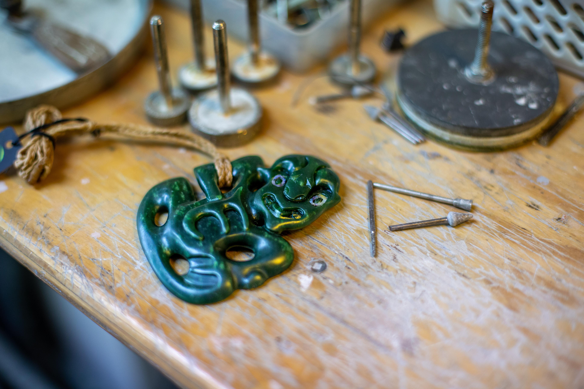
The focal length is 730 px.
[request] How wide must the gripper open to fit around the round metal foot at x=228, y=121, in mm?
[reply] 35 mm or so.
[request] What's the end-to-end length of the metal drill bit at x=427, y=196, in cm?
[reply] It's 4.5 cm long.
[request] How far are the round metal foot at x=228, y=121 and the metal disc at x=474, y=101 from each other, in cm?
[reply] Straight line: 11.8 cm.
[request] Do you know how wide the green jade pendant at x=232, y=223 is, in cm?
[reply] Around 5.5 cm, I'd say.
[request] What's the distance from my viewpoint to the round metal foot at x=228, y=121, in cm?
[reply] It's 35.1 cm away.
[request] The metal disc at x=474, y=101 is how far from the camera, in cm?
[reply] Depth: 34.5 cm.
